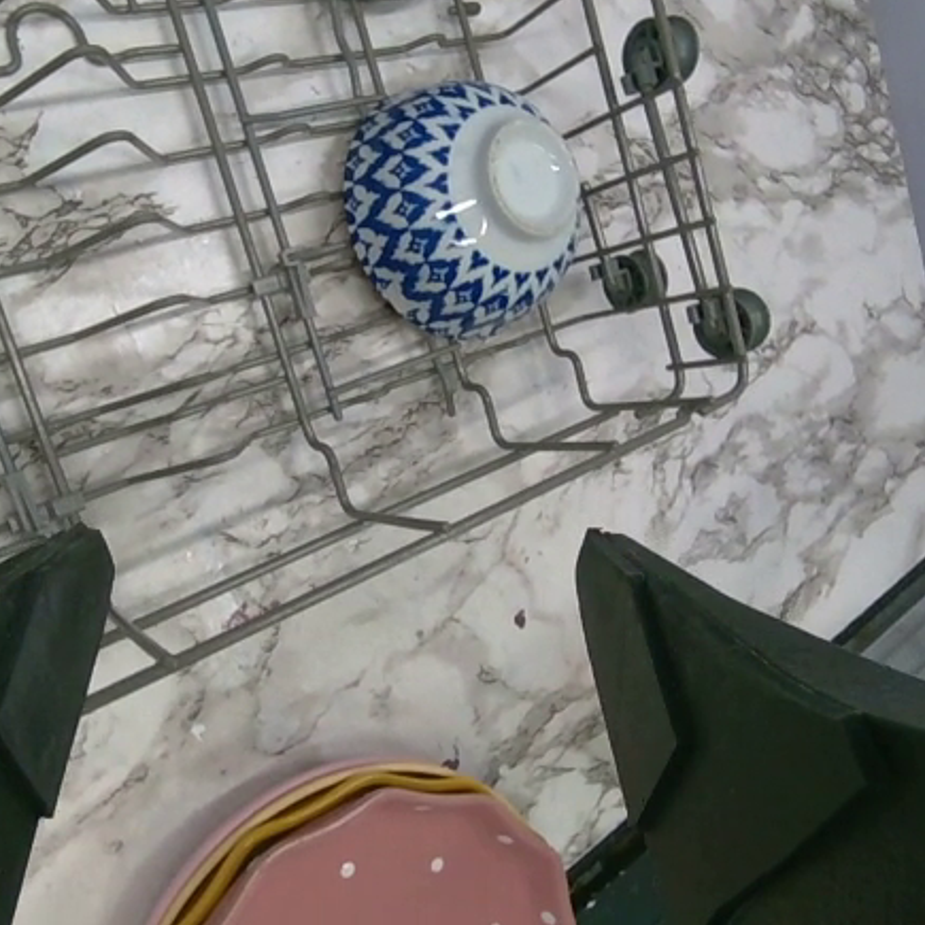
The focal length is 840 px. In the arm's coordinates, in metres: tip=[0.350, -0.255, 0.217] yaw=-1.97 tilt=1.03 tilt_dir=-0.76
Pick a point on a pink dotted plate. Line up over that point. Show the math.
Pink dotted plate: at (402, 866)
Where the gripper would land: (97, 522)
Offset right in the image ≈ 0.112 m
Offset up in the image ≈ -0.139 m
Image right, in the arm's axes = (cos(yaw), sin(yaw)) = (cos(-1.97), sin(-1.97)) = (-0.389, -0.921)
Image up, in the arm's axes = (-sin(yaw), cos(yaw)) = (0.921, -0.389)
Move = offset right * image right + offset up * image up = 0.112 * (-0.389, -0.921) + (-0.139) * (0.921, -0.389) = (-0.172, -0.049) m
New position = tip + move = (0.350, -0.255) + (-0.172, -0.049) = (0.178, -0.304) m
Length of the move = sqrt((-0.172)^2 + (-0.049)^2) = 0.179 m
Lined up before moving (within 0.02 m)? 0.179 >= 0.02, so no
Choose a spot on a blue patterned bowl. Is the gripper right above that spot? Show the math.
Blue patterned bowl: at (460, 179)
Where the gripper would land: (97, 522)
Offset right in the image ≈ 0.123 m
Offset up in the image ≈ 0.136 m
Image right, in the arm's axes = (cos(yaw), sin(yaw)) = (cos(-1.97), sin(-1.97)) = (-0.389, -0.921)
Image up, in the arm's axes = (-sin(yaw), cos(yaw)) = (0.921, -0.389)
Move = offset right * image right + offset up * image up = 0.123 * (-0.389, -0.921) + 0.136 * (0.921, -0.389) = (0.077, -0.166) m
New position = tip + move = (0.350, -0.255) + (0.077, -0.166) = (0.427, -0.421) m
Length of the move = sqrt(0.077^2 + (-0.166)^2) = 0.183 m
Lined up (within 0.02 m)? 0.183 >= 0.02, so no
